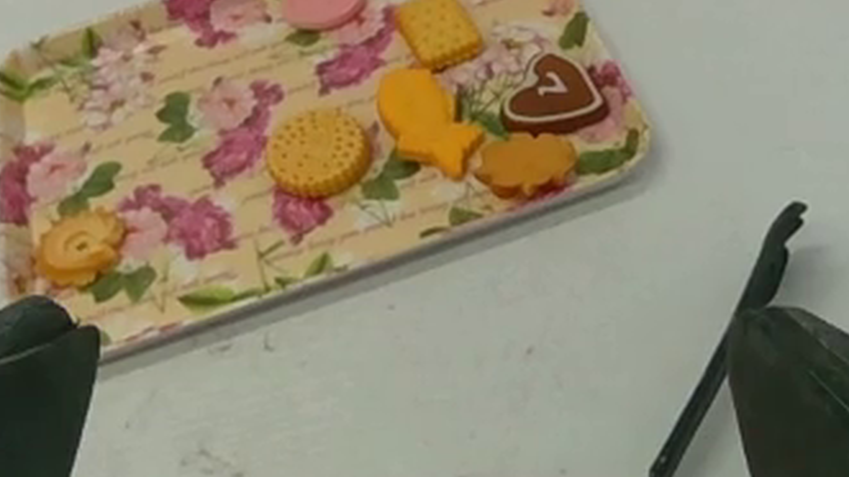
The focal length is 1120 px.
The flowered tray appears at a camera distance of 56.3 cm.
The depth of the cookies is 51.6 cm.
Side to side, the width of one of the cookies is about 5.1 cm.
